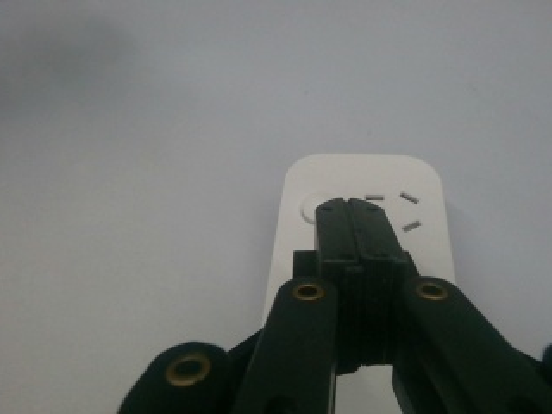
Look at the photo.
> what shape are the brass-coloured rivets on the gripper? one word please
round
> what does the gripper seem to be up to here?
pressing a power strip's button
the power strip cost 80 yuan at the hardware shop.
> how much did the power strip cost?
80 yuan
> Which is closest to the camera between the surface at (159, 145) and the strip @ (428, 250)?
strip @ (428, 250)
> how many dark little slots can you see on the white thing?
you can see three slots.
